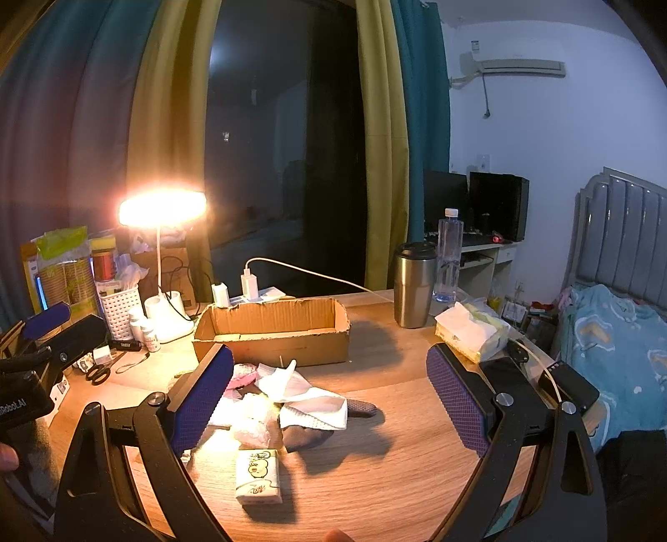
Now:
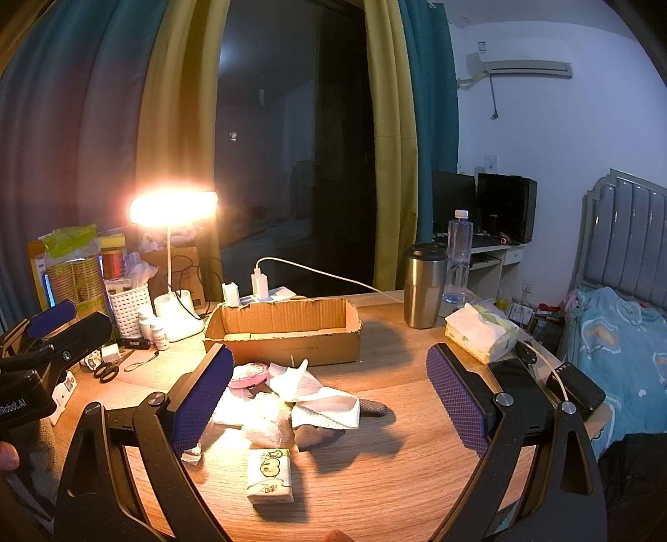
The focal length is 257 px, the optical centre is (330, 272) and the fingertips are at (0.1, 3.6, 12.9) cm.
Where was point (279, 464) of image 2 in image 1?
[267, 464]
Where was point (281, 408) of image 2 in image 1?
[270, 409]
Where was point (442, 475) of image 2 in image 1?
[433, 476]
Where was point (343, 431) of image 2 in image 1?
[331, 431]
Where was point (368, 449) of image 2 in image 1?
[357, 450]
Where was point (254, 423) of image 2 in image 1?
[242, 424]
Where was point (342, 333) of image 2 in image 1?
[330, 333]
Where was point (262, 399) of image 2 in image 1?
[250, 400]
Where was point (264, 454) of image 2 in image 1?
[252, 455]
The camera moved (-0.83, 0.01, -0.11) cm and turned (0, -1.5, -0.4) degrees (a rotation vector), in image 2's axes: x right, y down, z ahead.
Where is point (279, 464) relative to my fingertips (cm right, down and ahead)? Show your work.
In image 1: (267, 464)
Lens distortion: too large to triangulate
Depth by eye ≈ 21.3 cm
Right of the camera ≈ -5.3 cm
Down from the camera ≈ 20.3 cm
From the fingertips = (right, down, depth) - fingertips = (-5.3, 20.3, 21.3) - (0.1, 3.6, 12.9) = (-5.4, 16.7, 8.4) cm
Is that point where the fingertips would close? no
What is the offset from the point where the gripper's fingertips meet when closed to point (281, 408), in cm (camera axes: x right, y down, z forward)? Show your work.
In image 1: (270, 409)
Lens distortion: too large to triangulate
Depth by eye ≈ 29.0 cm
Right of the camera ≈ -6.2 cm
Down from the camera ≈ 17.3 cm
From the fingertips = (right, down, depth) - fingertips = (-6.2, 17.3, 29.0) - (0.1, 3.6, 12.9) = (-6.3, 13.7, 16.1) cm
Is that point where the fingertips would close? no
